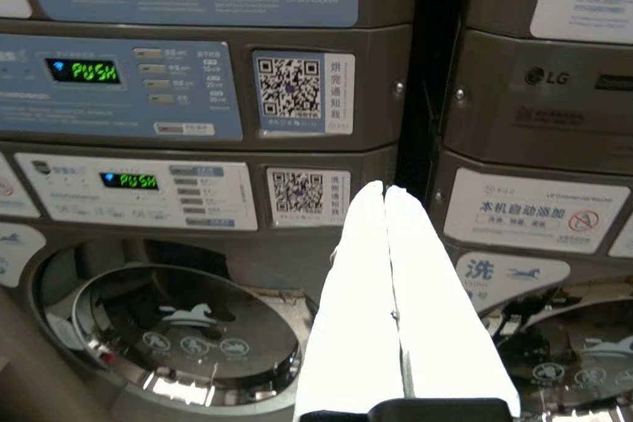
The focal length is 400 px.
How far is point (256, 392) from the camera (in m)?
0.839
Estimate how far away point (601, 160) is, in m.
0.426
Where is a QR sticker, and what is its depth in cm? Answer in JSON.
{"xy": [290, 83], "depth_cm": 40.3}
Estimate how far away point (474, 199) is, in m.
0.485
